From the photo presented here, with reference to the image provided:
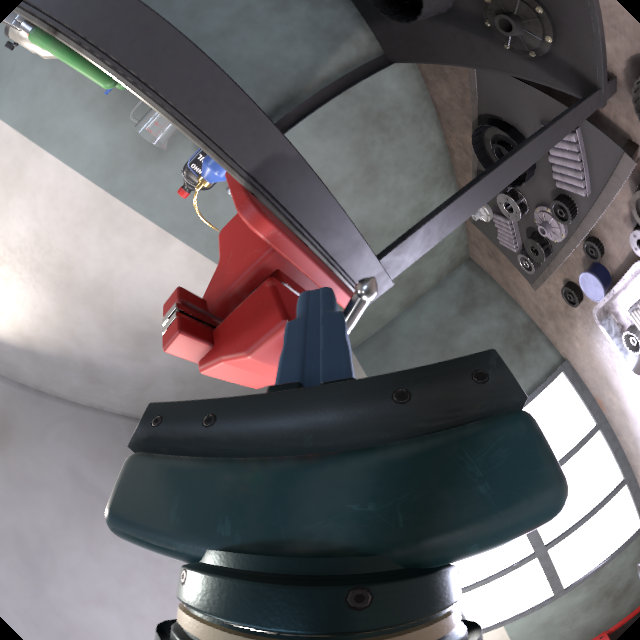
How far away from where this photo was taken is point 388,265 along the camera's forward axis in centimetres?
28.6

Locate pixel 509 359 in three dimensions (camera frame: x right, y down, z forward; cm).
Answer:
(127.3, 26.5, 143.6)

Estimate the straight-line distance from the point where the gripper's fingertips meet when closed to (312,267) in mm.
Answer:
58

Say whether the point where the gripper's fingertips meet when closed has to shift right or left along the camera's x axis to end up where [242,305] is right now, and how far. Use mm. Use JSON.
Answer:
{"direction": "left", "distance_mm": 57}

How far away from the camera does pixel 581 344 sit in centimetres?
93.6

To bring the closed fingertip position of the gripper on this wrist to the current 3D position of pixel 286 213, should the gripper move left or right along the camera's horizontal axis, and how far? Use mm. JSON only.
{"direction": "left", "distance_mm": 25}

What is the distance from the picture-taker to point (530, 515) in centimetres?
2.6

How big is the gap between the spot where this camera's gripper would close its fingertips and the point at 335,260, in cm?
10.6

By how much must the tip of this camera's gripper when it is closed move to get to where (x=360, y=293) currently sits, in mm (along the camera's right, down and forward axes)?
(21, -4, -21)

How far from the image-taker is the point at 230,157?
142 mm

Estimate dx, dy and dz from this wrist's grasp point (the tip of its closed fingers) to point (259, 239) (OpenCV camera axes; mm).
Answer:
(-50, -58, 58)

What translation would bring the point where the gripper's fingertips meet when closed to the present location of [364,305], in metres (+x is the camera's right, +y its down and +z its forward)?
(0.024, 0.002, -0.016)

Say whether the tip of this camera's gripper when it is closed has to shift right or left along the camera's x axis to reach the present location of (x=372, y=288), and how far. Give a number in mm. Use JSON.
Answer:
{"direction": "right", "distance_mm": 27}

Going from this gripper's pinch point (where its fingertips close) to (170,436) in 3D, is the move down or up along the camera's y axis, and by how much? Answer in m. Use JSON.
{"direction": "down", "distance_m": 0.042}

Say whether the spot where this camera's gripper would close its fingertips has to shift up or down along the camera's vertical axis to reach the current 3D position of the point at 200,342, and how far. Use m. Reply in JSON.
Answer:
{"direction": "down", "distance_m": 0.026}

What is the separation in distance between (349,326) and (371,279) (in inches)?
1.20

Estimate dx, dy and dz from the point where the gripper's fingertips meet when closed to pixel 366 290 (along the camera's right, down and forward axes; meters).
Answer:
(0.024, -0.005, -0.023)

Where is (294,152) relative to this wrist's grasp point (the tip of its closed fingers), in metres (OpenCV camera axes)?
(-0.017, -0.106, 0.003)
